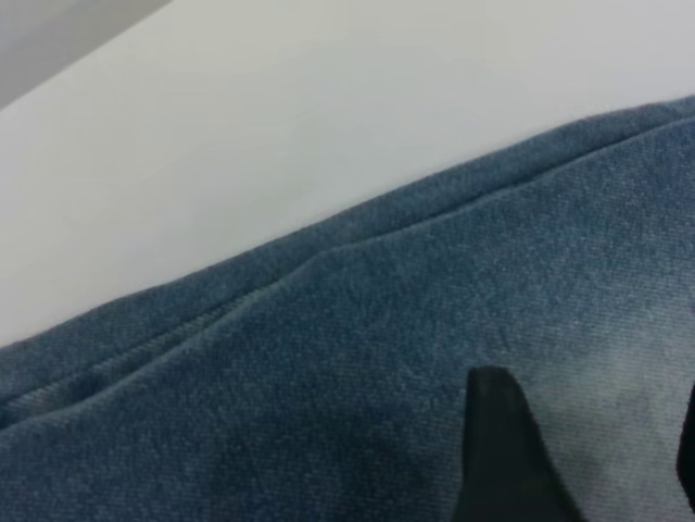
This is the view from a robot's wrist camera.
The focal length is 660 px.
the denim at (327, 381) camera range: 0.150 meters.
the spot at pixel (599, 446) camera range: 0.150 meters.
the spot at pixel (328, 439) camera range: 0.146 meters.
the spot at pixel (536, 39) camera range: 0.213 meters.
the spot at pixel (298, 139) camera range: 0.197 meters.
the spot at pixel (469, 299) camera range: 0.158 meters.
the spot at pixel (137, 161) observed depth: 0.191 meters.
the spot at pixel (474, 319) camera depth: 0.156 meters.
